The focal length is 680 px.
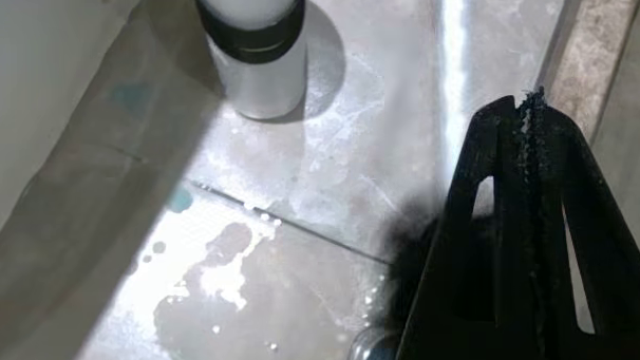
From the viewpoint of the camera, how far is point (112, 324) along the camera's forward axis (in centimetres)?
49.3

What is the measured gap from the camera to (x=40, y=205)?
511mm

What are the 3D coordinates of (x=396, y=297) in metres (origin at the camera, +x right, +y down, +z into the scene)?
(0.057, 0.085, 0.501)

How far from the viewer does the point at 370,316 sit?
0.495 metres

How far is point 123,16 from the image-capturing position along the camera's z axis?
1.811 feet

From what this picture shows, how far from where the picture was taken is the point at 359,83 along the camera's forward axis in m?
0.533

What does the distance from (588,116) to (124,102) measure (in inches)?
13.41

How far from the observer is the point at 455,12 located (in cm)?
54.6

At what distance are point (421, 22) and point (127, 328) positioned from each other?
0.311m

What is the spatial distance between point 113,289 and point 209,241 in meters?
0.068

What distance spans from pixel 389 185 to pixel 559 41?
0.590 ft

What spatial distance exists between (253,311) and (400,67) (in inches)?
8.42

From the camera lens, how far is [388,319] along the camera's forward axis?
497 mm

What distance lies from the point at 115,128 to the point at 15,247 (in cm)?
10.2

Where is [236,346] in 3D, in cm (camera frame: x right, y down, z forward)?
(-5.4, 11.4, 49.0)

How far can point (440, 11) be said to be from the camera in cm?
54.7

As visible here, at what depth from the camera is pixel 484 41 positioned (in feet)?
1.774

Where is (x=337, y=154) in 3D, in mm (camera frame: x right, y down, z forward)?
(15, -19, 522)
